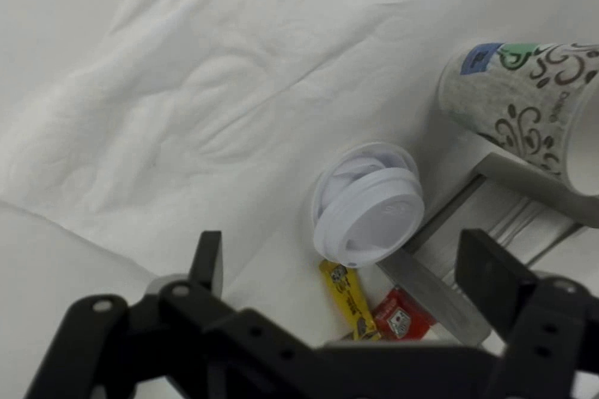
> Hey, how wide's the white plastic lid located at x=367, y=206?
about 77 millimetres
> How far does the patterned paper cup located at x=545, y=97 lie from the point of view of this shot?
about 238 millimetres
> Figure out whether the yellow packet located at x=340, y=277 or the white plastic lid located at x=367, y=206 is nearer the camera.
the white plastic lid
